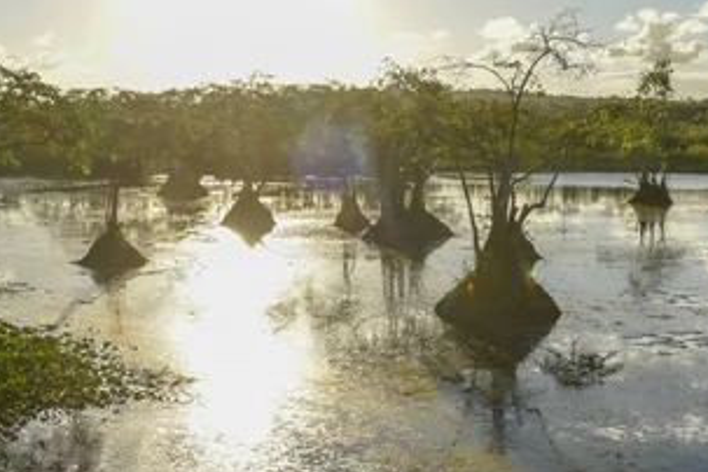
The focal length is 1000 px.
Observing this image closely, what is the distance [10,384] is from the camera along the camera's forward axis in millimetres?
23295

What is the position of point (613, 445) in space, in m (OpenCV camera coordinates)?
(5.26, 4.23, 19.87)

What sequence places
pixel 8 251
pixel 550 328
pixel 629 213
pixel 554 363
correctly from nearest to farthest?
pixel 554 363, pixel 550 328, pixel 8 251, pixel 629 213

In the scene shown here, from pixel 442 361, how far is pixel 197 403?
7591 millimetres

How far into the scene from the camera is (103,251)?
47.2 meters

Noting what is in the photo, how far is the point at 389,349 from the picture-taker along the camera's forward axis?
29.4 metres

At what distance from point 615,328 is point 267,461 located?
16.8m

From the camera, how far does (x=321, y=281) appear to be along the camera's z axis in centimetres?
4398

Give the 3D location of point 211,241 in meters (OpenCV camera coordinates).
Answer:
(-8.51, 0.39, 60.41)

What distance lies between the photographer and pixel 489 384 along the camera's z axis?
25129 mm

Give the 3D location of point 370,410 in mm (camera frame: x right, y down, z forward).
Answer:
(381, 3986, 22691)

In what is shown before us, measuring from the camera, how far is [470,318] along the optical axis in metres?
33.5

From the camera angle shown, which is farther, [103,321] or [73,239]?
[73,239]

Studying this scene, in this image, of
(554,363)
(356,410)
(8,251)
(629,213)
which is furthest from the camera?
(629,213)

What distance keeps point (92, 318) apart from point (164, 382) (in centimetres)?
978

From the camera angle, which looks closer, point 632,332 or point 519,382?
point 519,382

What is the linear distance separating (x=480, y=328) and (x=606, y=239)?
2914cm

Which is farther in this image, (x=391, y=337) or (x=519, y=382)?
(x=391, y=337)

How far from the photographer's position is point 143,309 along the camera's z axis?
119 feet

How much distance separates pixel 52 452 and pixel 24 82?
25551mm

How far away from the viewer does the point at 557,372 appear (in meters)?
26.3

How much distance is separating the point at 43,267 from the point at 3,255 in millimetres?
5706

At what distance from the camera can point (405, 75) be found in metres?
42.8
